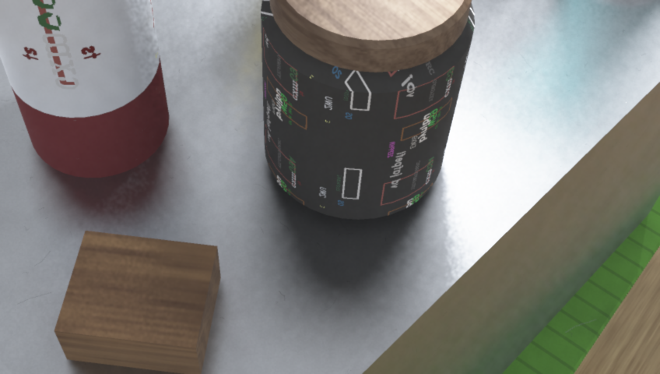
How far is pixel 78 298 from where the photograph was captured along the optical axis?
12.99 inches

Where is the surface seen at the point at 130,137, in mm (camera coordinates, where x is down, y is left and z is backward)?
(-20, 81, -377)

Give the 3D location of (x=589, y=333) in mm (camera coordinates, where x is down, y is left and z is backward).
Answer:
(106, -189, -677)

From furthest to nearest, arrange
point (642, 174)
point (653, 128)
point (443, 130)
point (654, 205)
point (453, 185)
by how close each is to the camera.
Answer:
point (654, 205), point (642, 174), point (653, 128), point (453, 185), point (443, 130)

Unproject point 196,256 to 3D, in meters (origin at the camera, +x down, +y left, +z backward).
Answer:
(0.026, 0.049, -0.342)

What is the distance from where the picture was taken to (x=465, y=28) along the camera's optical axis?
0.326 metres

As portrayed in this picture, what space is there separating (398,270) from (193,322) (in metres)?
0.088

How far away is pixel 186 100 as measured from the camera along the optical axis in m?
0.415

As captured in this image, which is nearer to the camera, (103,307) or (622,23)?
(103,307)

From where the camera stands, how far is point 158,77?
0.376 metres

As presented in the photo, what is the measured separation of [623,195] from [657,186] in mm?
115

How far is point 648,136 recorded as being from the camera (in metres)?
0.506

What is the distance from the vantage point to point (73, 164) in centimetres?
38.2

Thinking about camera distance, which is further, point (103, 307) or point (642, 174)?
point (642, 174)

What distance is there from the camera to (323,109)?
32.3 centimetres

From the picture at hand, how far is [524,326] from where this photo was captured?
0.593 metres

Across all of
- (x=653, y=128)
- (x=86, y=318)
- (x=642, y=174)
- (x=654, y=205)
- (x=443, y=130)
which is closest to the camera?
(x=86, y=318)

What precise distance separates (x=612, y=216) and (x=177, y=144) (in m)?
0.311

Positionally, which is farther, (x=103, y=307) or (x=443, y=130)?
(x=443, y=130)

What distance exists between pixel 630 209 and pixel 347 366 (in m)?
0.354

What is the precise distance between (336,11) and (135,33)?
0.082 metres

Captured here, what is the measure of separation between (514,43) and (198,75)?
0.150 m

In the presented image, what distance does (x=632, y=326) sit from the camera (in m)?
1.483
